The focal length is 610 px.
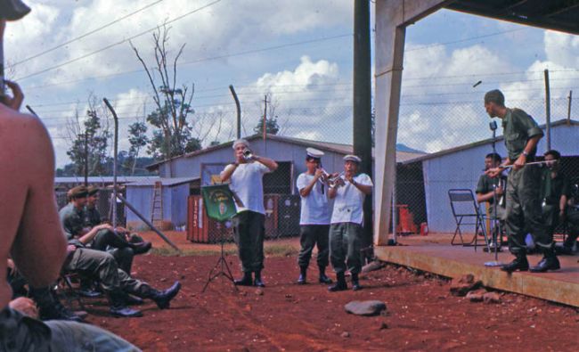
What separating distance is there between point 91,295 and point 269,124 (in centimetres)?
3380

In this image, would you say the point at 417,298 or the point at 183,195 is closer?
the point at 417,298

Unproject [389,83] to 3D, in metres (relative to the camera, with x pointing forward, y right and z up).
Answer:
(9.52, 1.57, 1.45)

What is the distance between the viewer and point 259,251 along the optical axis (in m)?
8.23

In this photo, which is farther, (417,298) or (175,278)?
(175,278)

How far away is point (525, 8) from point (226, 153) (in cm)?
1645

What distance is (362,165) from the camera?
9.69 metres

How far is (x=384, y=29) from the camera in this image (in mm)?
9742

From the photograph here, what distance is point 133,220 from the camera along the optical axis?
23.6 m

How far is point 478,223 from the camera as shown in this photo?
9625mm

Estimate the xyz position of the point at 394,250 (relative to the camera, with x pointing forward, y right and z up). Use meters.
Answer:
(9.30, 1.60, -1.14)

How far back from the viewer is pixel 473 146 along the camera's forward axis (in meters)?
20.8

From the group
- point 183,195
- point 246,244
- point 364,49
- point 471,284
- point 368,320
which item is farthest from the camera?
point 183,195

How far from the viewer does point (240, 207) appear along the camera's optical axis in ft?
26.8

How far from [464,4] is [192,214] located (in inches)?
430

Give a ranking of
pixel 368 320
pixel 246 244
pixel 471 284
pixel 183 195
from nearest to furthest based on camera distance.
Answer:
pixel 368 320
pixel 471 284
pixel 246 244
pixel 183 195

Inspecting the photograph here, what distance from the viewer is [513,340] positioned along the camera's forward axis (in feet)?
16.0

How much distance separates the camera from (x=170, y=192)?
23.3 metres

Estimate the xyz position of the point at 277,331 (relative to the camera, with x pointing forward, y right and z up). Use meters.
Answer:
(5.38, -0.11, -1.38)

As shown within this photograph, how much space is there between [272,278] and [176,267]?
7.09 feet

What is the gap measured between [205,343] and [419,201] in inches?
730

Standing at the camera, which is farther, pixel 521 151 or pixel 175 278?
pixel 175 278

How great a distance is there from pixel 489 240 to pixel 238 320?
614 cm
